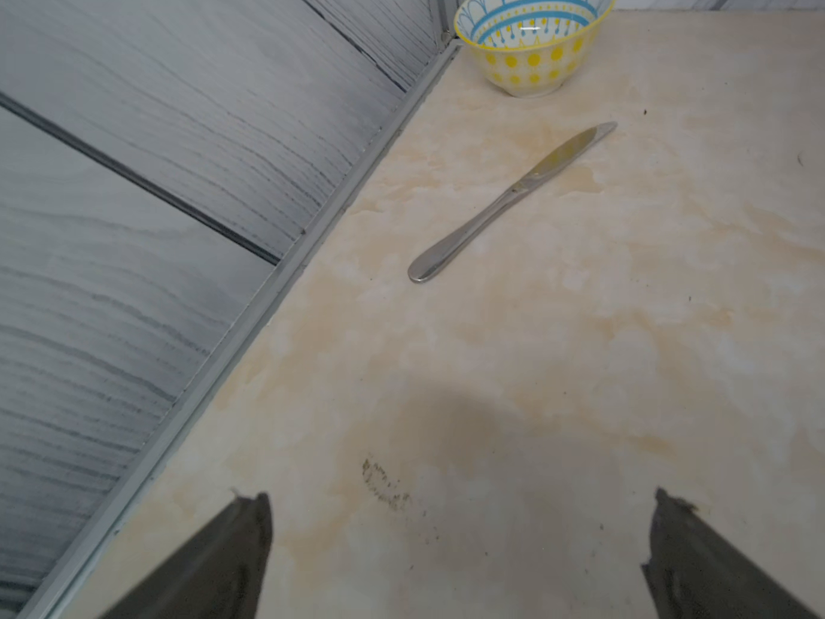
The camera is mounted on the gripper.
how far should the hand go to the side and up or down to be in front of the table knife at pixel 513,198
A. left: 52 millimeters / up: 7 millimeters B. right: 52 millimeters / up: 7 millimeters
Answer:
B. right: 52 millimeters / up: 7 millimeters
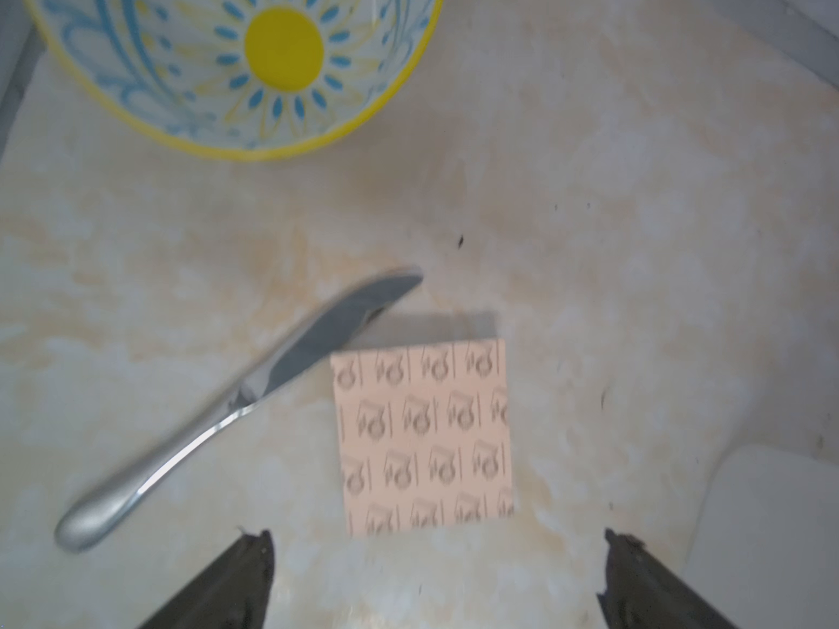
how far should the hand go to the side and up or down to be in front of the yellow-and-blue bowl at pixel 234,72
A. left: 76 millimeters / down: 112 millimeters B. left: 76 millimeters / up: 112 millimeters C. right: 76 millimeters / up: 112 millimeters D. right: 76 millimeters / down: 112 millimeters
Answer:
B. left: 76 millimeters / up: 112 millimeters
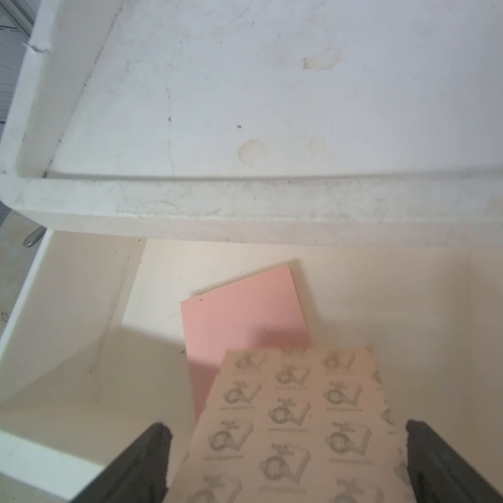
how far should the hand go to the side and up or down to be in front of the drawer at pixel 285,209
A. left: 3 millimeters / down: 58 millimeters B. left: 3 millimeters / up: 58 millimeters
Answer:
B. left: 3 millimeters / up: 58 millimeters
